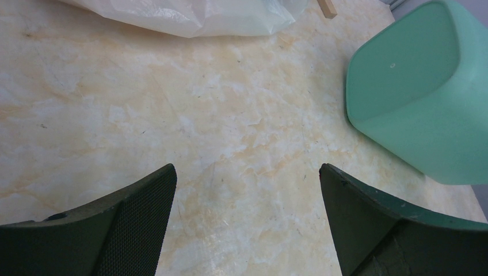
**Should the hand be moved left or right to match up with the trash bag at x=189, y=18?**
To line up with the trash bag, the gripper must shift left.

**how far in front of the tool tip is the trash bag, along the approach**
Projected onto the approach axis, the distance from the fingertips to the trash bag comes to 0.154 metres.

